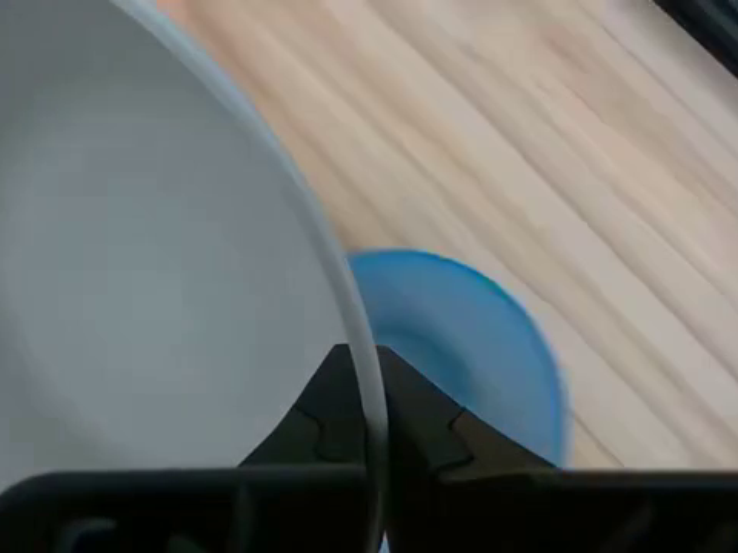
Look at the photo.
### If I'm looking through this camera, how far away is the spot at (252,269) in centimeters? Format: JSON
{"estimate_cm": 14.0}

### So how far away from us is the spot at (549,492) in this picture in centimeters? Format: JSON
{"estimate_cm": 3.9}

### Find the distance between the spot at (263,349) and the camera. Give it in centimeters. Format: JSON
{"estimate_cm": 14.3}

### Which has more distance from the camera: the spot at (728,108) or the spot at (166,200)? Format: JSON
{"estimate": "spot at (728,108)"}

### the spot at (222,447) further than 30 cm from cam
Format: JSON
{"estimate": false}

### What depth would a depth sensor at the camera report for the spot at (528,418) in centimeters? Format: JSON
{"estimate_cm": 29.0}

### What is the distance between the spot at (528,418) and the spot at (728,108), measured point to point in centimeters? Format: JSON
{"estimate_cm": 24.5}

